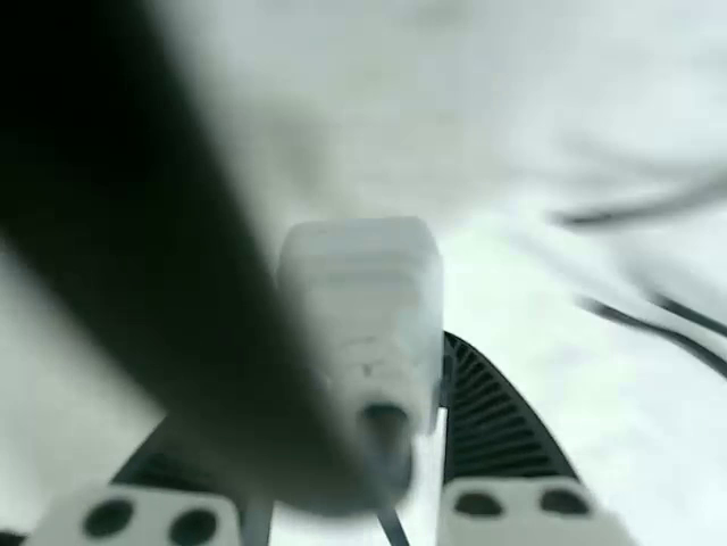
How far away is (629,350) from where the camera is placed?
0.176 metres

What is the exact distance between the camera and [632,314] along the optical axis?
0.169m

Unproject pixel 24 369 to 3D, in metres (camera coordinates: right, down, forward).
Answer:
(-0.120, 0.037, 0.186)

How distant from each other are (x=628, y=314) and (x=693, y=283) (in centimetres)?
2.1

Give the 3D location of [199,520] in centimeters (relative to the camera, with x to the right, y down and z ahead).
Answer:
(-2.2, 3.5, 7.2)

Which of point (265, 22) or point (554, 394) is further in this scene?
point (554, 394)

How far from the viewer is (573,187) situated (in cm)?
15.0

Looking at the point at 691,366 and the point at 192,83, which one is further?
the point at 691,366

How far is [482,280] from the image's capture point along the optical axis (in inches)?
6.48

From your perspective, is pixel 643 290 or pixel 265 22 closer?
pixel 265 22

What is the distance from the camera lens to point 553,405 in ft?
0.615

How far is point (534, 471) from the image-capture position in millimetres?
82

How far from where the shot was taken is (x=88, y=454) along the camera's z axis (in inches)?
8.08

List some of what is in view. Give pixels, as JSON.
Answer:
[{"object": "plug", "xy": [358, 289]}]

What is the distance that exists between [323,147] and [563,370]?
0.370 feet

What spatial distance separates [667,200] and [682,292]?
1.33 inches

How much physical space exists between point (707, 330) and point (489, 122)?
0.105 metres

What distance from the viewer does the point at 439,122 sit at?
142mm
